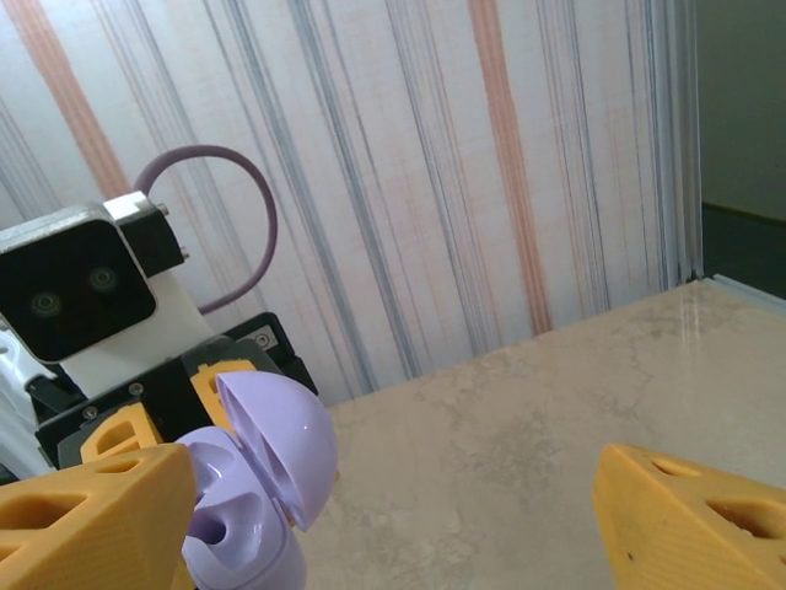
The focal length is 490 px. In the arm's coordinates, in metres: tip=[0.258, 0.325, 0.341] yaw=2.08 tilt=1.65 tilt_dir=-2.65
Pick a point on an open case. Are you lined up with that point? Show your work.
Open case: pixel (247, 516)
Where the gripper would land if lowered straight down: below the picture
Gap right in the picture: about -0.034 m
Gap up in the picture: about 0.002 m
Picture right, in the arm's axes = (cos(yaw), sin(yaw)) = (cos(2.08), sin(2.08)) = (-0.487, 0.873)
Picture up, in the arm's axes = (-sin(yaw), cos(yaw)) = (-0.873, -0.487)
Move = gap right * picture right + gap up * picture up = -0.034 * (-0.487, 0.873) + 0.002 * (-0.873, -0.487) = (0.015, -0.031) m
Goal = tip + move = (0.258, 0.325) + (0.015, -0.031) = (0.273, 0.294) m
Distance to move = sqrt(0.015^2 + (-0.031)^2) = 0.034 m
Lined up (within 0.02 m)? 0.034 >= 0.02, so no
